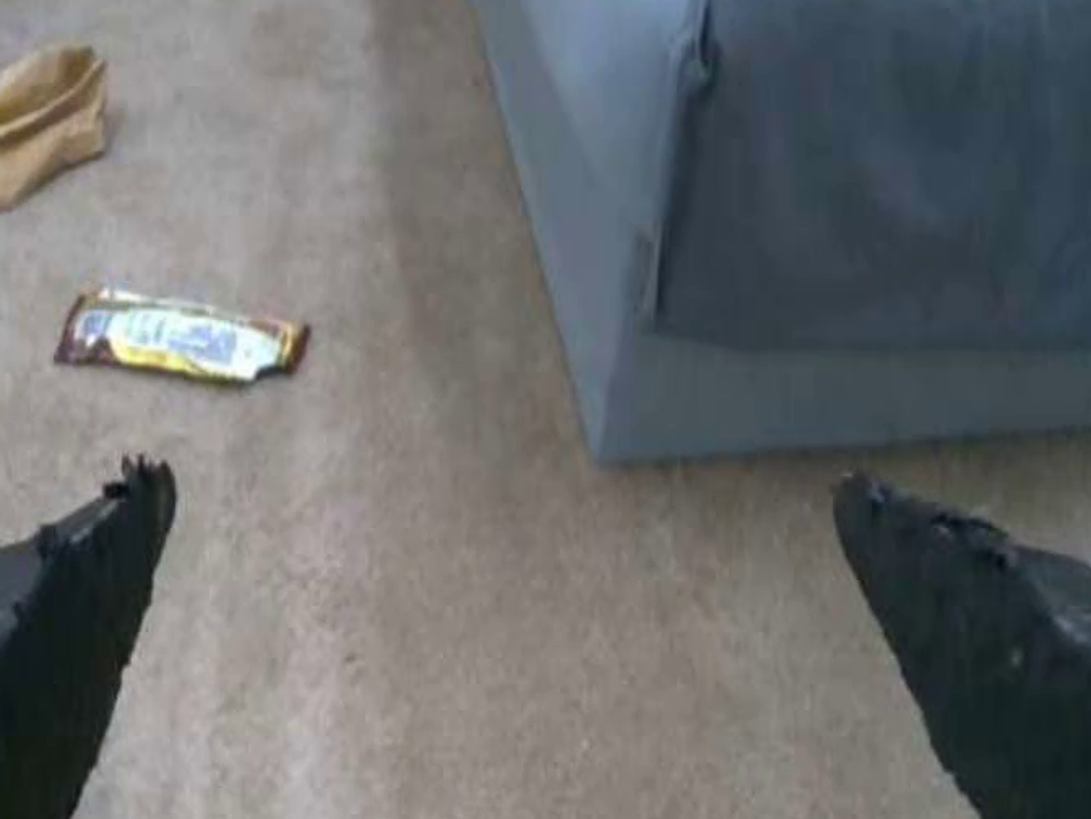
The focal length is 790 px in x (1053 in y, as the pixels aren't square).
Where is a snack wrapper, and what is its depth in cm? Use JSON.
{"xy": [120, 329], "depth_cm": 67.1}
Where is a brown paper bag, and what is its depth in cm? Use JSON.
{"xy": [34, 125], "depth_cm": 79.8}
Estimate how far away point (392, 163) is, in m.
0.844
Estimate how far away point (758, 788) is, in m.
0.475
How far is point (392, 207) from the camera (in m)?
0.800
